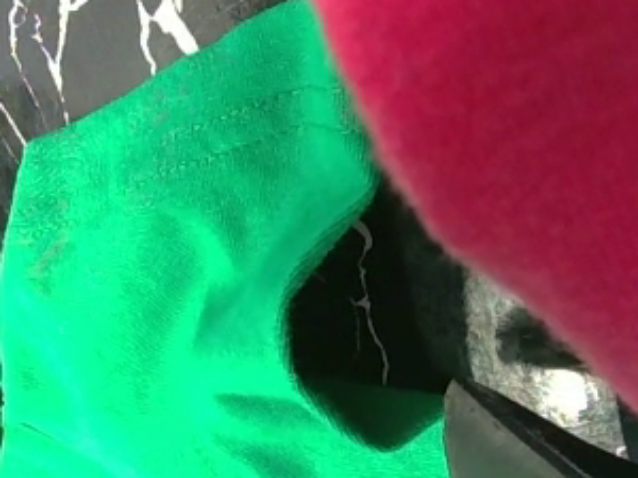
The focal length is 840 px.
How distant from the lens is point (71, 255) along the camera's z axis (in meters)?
0.197

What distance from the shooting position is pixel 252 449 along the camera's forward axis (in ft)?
0.647

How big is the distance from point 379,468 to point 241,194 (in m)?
0.069

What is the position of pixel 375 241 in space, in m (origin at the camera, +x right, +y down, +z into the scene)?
(0.010, 0.001, 0.163)

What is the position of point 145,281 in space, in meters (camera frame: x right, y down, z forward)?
(-0.040, 0.010, 0.187)

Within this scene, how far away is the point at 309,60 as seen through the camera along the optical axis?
0.480ft

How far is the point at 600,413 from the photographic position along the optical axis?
15.1 centimetres

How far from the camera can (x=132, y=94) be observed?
0.594 feet

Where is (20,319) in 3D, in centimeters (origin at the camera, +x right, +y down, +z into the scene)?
(-8.2, 2.2, 22.1)

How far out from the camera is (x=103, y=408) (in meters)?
0.225

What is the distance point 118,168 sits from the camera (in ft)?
0.599

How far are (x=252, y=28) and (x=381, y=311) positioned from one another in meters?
0.061

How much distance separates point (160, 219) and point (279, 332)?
0.040m

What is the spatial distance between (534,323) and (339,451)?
5.9 cm

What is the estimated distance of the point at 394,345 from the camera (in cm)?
17.1

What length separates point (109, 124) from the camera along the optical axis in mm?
186
